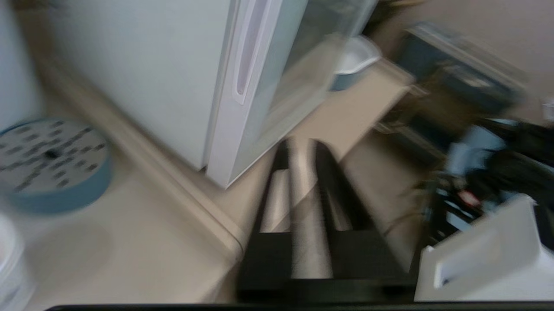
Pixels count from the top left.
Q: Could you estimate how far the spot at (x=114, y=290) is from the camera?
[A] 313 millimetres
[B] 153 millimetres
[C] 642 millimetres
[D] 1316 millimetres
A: A
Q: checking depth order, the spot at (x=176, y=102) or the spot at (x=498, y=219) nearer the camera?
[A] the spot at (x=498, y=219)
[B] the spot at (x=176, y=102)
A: B
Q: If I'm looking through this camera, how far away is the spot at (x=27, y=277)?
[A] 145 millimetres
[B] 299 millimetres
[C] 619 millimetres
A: B
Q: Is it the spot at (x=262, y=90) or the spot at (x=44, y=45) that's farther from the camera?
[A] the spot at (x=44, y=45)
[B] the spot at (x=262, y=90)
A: A
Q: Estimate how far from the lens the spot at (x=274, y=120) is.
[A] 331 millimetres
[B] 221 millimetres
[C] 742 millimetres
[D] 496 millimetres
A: D
